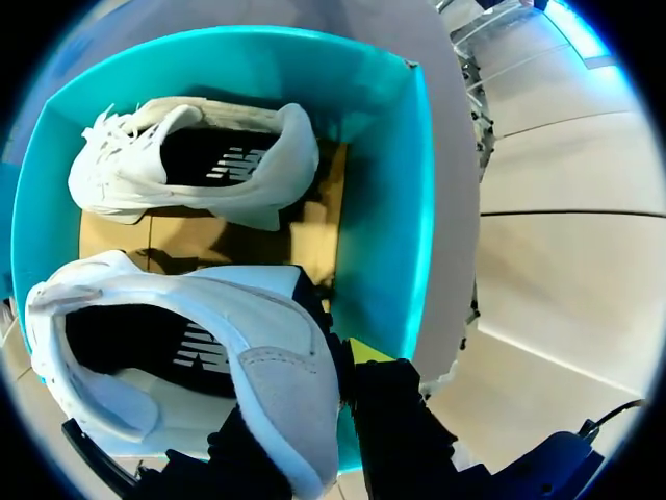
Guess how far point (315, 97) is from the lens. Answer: About 14.6 cm.
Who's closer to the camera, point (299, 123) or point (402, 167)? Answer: Point (299, 123) is nearer.
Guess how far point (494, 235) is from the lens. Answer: Looks like 95.2 cm.
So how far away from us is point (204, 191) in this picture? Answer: 11.4 cm from the camera.
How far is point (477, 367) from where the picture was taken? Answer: 107.0 cm.
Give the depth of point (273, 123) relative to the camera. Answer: Its depth is about 12.7 cm.
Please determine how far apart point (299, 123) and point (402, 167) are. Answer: The distance is about 6.5 cm.
